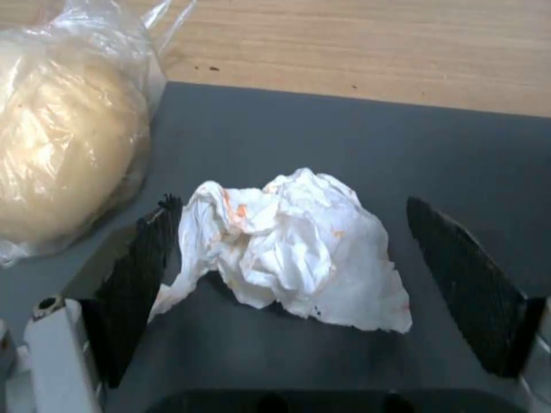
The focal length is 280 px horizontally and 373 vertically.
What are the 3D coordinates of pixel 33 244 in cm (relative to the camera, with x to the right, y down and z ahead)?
(-10.6, 1.3, 12.1)

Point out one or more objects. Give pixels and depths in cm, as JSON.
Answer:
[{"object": "dark mat", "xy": [402, 148], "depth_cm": 17.6}, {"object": "knotted beige bag", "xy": [63, 143], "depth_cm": 11.0}, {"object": "crumpled white tissue", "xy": [292, 247], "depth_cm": 11.0}]

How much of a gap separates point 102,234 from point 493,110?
26.3cm

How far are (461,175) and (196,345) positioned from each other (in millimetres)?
166

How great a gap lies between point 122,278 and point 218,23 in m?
0.21

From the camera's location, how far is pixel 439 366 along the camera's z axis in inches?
4.47

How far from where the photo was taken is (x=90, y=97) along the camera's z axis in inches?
4.64

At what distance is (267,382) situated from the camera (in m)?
0.11

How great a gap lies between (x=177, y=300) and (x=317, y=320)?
0.06 m

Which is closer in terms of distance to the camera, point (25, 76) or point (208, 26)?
point (25, 76)

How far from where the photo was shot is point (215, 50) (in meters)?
0.22

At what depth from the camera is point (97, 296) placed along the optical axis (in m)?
0.07

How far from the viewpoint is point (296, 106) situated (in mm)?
189

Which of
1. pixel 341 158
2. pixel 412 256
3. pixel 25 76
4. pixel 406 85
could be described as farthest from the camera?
pixel 406 85

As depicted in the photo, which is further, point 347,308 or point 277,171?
point 277,171

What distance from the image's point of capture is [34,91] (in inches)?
4.16

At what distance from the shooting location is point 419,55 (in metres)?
0.24

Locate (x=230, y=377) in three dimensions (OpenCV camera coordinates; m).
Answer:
(-0.017, 0.050, 0.107)
